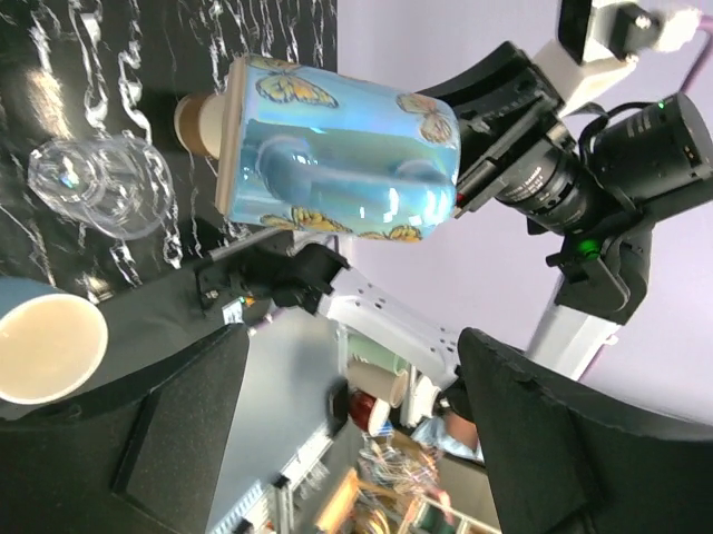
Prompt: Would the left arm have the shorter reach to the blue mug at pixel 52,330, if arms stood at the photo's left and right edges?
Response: Yes.

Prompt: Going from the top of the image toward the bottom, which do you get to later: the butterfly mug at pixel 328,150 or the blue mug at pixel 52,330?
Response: The blue mug.

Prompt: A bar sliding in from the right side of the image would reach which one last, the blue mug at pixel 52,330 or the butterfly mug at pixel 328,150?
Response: The blue mug.

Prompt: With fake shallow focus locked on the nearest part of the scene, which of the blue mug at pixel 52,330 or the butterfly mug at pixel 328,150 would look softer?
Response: The blue mug.

